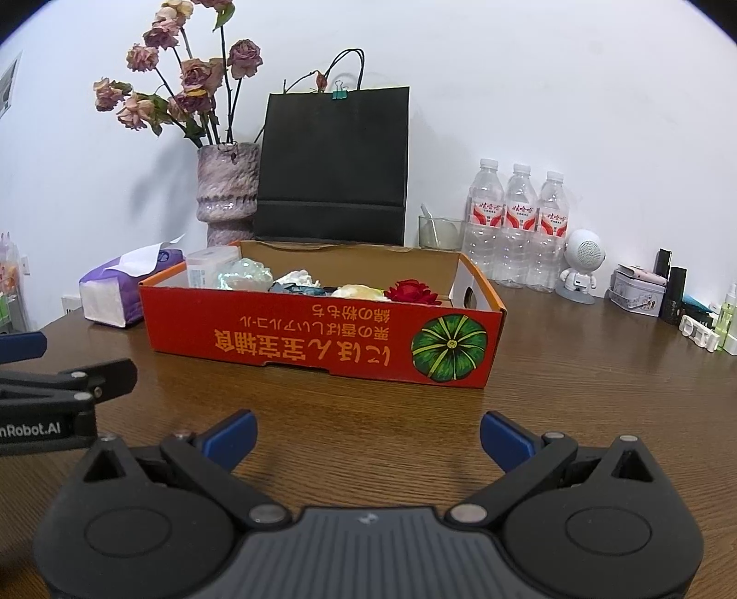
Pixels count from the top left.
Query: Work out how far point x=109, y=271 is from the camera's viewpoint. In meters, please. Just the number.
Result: 0.325
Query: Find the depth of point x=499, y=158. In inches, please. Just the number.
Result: 21.3
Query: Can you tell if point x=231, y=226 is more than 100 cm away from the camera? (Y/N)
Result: N
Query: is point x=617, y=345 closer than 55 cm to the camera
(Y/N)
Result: Y
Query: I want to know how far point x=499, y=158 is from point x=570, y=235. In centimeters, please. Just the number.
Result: 19.2
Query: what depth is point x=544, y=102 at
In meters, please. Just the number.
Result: 0.472
